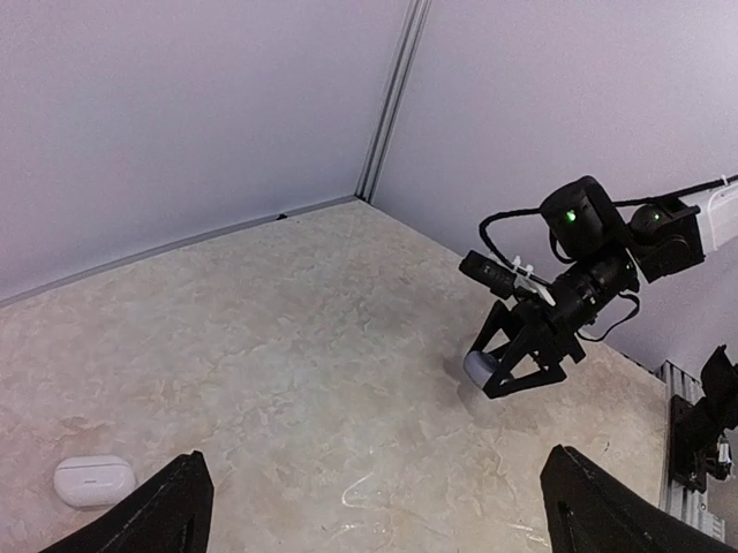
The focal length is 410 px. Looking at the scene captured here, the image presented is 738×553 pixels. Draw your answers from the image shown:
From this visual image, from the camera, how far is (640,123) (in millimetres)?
548

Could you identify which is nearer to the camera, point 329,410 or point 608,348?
point 329,410

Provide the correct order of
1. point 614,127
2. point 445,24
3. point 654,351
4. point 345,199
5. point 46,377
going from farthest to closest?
point 345,199
point 445,24
point 654,351
point 614,127
point 46,377

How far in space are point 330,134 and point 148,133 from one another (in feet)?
1.19

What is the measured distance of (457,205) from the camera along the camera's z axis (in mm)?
807

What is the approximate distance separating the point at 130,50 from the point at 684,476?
86.3 centimetres

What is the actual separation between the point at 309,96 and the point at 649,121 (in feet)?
1.91

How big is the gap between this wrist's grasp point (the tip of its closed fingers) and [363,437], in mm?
286

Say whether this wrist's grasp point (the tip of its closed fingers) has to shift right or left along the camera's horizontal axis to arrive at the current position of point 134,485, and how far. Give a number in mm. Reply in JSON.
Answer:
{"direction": "left", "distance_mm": 181}

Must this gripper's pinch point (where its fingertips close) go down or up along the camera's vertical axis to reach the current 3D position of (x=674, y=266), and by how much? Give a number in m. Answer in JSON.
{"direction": "up", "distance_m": 0.061}

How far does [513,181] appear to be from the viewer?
72.2cm

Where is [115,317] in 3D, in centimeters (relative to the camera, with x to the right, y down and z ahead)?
(-28.5, 4.5, 39.4)

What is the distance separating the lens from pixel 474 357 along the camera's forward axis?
1.327ft

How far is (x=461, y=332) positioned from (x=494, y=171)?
357mm

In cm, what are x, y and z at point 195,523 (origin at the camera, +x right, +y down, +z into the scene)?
(-4.6, 6.5, 8.8)

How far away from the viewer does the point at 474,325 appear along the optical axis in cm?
56.7

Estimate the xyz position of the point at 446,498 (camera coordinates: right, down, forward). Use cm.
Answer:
(6.8, 19.8, 32.4)

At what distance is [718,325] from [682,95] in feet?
1.34

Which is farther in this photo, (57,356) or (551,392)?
(551,392)

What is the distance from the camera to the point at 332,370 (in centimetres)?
42.7

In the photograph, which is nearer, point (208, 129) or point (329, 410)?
point (329, 410)

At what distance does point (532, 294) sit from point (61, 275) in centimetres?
56.7

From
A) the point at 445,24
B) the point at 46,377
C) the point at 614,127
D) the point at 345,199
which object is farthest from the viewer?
the point at 345,199

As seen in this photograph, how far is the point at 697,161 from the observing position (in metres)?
0.51

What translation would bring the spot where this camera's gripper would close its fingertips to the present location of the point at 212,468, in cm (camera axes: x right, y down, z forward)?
(-13.1, 10.6, 19.9)

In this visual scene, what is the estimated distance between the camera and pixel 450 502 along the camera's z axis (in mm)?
320

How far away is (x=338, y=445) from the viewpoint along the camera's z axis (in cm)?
34.9
